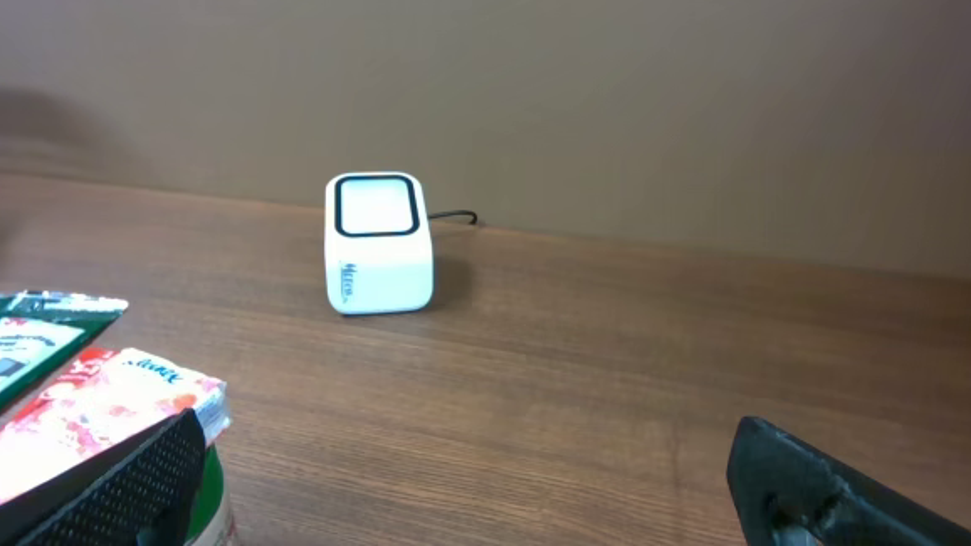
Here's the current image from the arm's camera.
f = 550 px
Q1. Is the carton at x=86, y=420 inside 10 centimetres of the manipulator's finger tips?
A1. no

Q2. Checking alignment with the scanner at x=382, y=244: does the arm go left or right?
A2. left

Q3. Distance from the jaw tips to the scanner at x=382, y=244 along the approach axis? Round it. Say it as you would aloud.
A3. thirty-four centimetres

